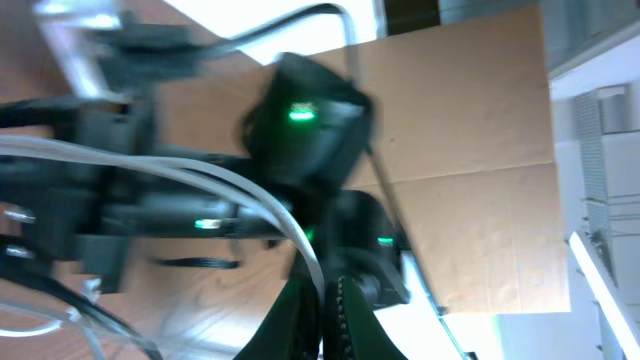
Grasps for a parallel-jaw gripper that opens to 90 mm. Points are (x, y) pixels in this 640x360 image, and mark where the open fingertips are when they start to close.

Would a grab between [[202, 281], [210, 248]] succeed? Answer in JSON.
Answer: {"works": true}

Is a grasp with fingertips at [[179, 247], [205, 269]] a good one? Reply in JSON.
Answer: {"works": false, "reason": "finger_hits_object"}

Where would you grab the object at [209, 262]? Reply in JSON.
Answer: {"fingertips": [[203, 274], [206, 252]]}

